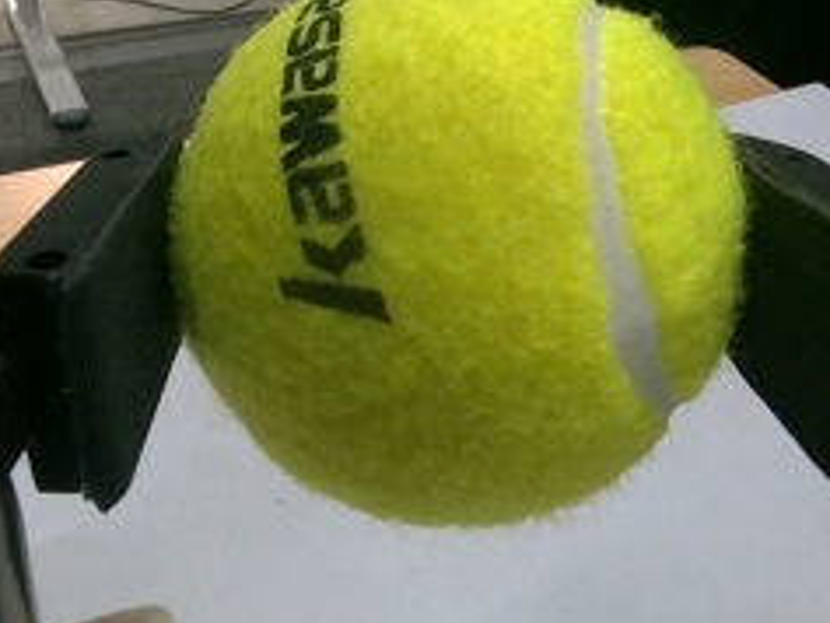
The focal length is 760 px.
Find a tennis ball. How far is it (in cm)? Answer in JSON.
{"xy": [460, 208], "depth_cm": 7.3}
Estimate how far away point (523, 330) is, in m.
0.074
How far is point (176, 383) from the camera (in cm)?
29.9
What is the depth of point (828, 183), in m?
0.090
